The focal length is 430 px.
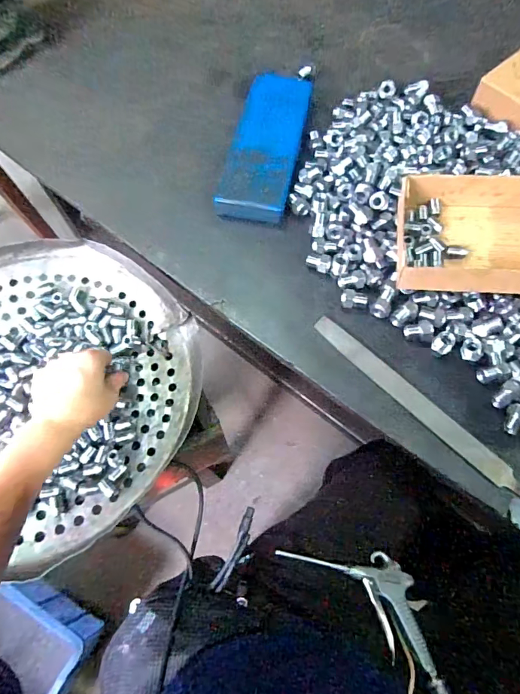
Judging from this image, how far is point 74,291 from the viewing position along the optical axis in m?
0.566

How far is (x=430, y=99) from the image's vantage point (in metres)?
0.587

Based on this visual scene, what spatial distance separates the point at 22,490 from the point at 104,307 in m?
0.255

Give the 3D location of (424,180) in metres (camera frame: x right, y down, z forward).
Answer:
(0.187, -0.188, 0.473)

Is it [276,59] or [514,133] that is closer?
[514,133]

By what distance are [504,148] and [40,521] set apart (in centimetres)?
71.8

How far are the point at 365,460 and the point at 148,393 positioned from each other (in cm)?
32.6

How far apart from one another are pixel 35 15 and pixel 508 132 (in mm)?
739

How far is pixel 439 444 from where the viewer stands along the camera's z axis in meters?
0.458

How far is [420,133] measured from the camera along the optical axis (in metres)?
0.569

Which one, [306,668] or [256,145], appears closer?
[306,668]

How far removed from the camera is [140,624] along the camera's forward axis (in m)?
0.482

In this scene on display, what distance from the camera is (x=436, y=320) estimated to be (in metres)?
0.476

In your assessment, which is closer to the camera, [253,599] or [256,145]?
[253,599]

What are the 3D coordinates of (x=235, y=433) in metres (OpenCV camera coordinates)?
(-0.057, 0.210, 1.048)

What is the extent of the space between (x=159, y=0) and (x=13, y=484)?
80.6 cm

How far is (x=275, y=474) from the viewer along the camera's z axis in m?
1.006

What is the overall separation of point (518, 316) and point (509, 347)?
0.036m

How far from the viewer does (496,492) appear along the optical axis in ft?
1.385

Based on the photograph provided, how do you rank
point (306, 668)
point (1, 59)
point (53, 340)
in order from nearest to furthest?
point (306, 668) < point (53, 340) < point (1, 59)

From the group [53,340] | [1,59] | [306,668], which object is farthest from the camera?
[1,59]

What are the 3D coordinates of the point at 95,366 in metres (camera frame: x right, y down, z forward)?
(-0.167, 0.020, 0.447)

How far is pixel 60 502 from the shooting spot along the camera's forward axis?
0.470 meters
